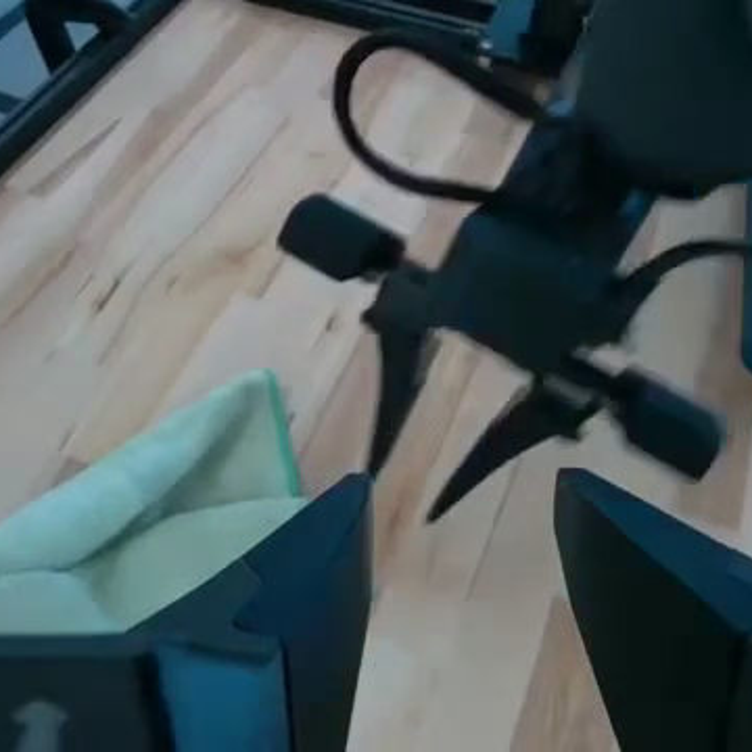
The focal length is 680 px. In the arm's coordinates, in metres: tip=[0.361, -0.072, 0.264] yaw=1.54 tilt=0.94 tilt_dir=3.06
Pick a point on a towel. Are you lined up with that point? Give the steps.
Towel: pixel (107, 550)
Where the gripper would land if lowered straight down: (390, 725)
Error right in the image ≈ -0.149 m
Error up in the image ≈ 0.078 m
Image right, in the arm's axes = (cos(yaw), sin(yaw)) = (cos(1.54), sin(1.54)) = (0.031, 1.000)
Image up, in the arm's axes = (-sin(yaw), cos(yaw)) = (-1.000, 0.031)
Move = error right × image right + error up × image up = -0.149 × (0.031, 1.000) + 0.078 × (-1.000, 0.031) = (-0.083, -0.147) m
New position = tip + move = (0.361, -0.072) + (-0.083, -0.147) = (0.278, -0.219) m
Distance to move = √((-0.083)² + (-0.147)²) = 0.169 m
Lined up (within 0.02 m)? 0.169 ≥ 0.02, so no
